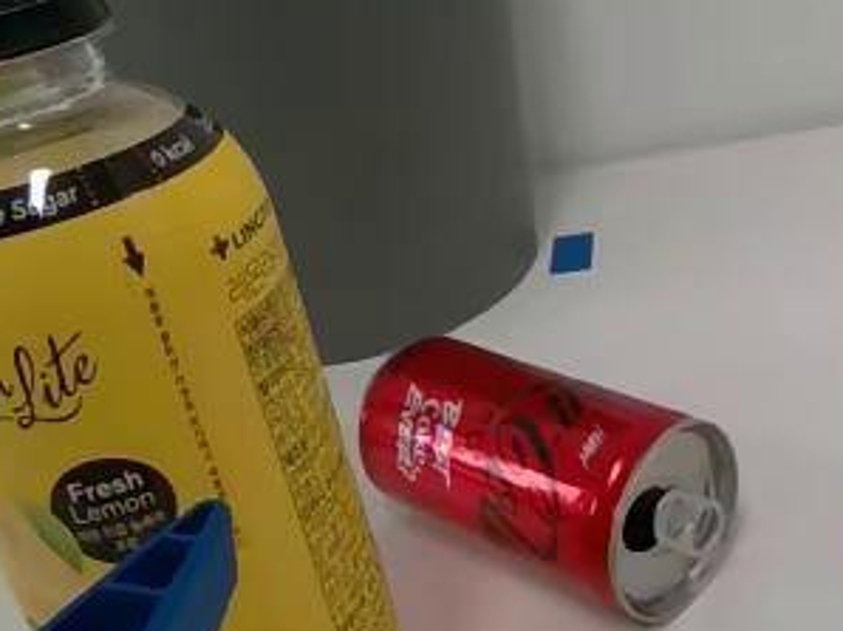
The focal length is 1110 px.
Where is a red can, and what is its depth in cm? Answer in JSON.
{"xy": [550, 473], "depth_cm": 28.3}
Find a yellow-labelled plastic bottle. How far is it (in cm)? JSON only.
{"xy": [148, 425], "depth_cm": 16.8}
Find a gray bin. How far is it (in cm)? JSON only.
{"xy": [335, 32], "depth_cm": 39.2}
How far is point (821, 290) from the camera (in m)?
0.431
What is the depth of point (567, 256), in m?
0.501
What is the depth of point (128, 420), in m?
0.167
